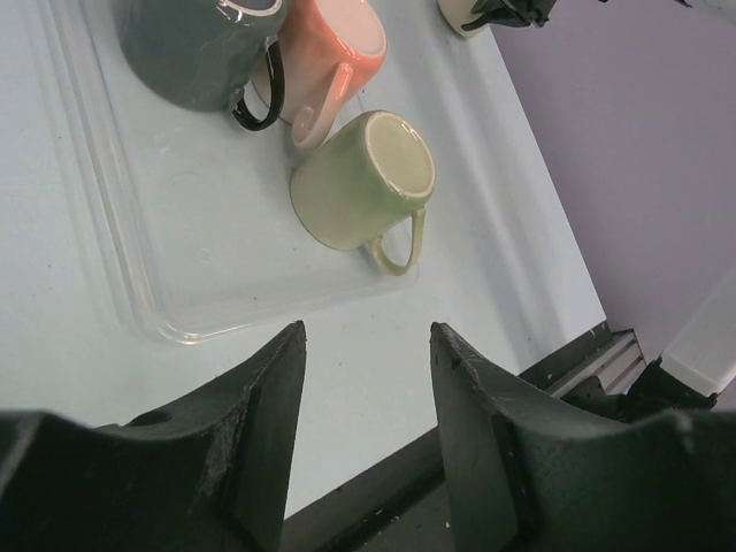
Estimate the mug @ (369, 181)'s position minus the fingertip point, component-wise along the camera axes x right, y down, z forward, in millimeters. (0, -87, 167)
